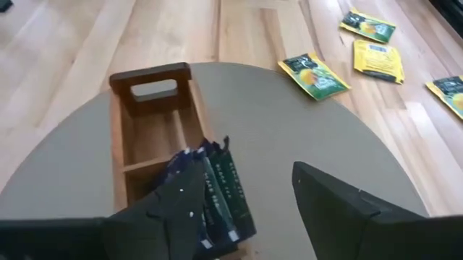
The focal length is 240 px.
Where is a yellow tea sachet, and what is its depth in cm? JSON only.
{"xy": [377, 57], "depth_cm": 32.5}
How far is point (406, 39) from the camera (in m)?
0.361
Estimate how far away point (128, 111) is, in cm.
22.5
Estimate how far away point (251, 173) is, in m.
0.224
